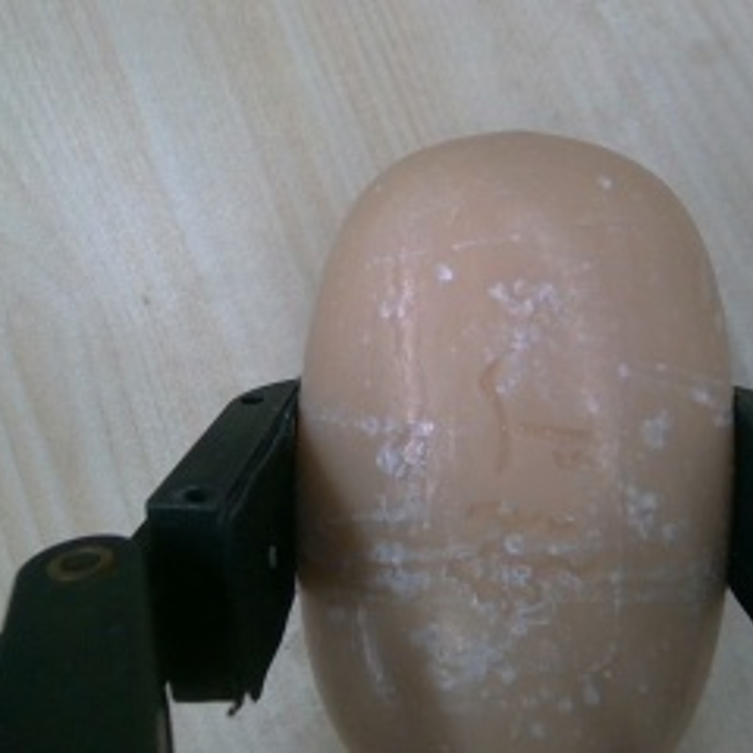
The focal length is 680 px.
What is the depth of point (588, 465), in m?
0.071
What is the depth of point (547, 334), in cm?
7.2
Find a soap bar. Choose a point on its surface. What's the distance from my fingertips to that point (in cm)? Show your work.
Where the fingertips would meet: at (492, 415), depth ≈ 11.2 cm
Soap bar: at (516, 440), depth ≈ 7.1 cm
Ahead = object depth - fingertip depth = 7.1 - 11.2 = -4.1 cm
Right of the fingertips ≈ -0.1 cm
Down from the fingertips ≈ 0.0 cm
Distance = √(ahead² + right² + down²) = √((-4.1)² + (-0.1)² + 0.0²) = 4.1 cm
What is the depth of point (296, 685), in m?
0.128
